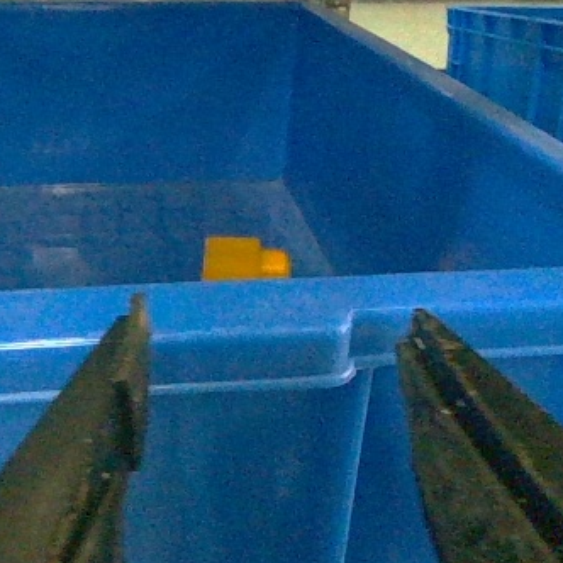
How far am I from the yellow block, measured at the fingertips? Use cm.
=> 32.2 centimeters
